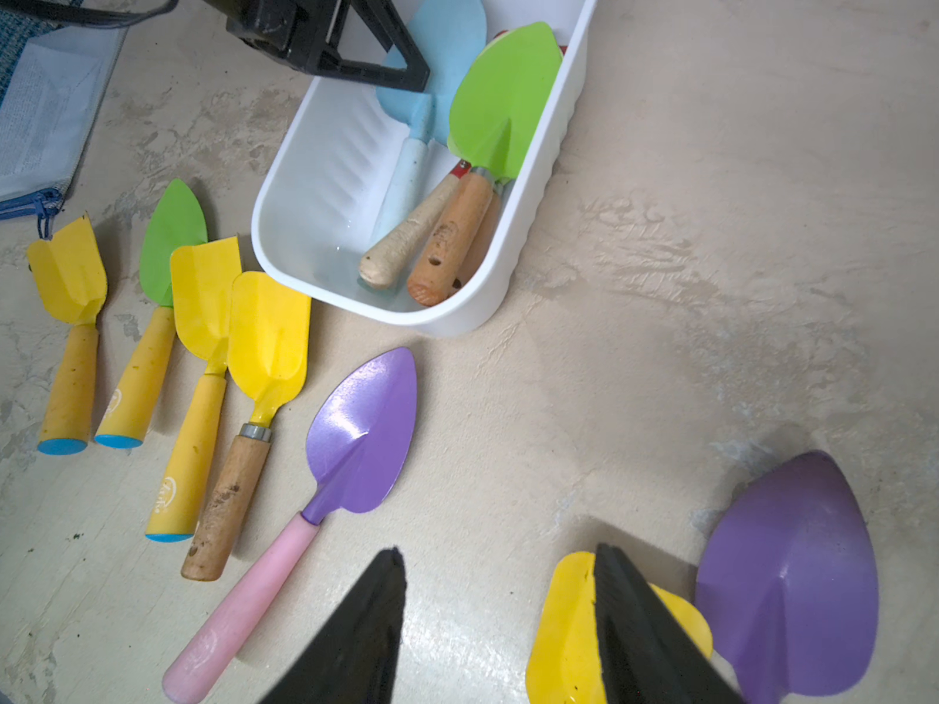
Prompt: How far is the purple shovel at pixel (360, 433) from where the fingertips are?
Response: approximately 7.5 inches

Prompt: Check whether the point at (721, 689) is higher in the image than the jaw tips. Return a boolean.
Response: false

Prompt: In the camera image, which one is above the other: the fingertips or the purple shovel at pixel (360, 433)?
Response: the purple shovel at pixel (360, 433)

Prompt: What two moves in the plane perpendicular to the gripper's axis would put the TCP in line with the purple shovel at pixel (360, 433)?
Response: 3.6 inches left / 3.0 inches down

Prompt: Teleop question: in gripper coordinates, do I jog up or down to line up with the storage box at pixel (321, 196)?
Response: up

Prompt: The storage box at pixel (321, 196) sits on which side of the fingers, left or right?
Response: left

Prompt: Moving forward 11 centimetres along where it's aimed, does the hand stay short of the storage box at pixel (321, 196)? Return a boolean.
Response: true

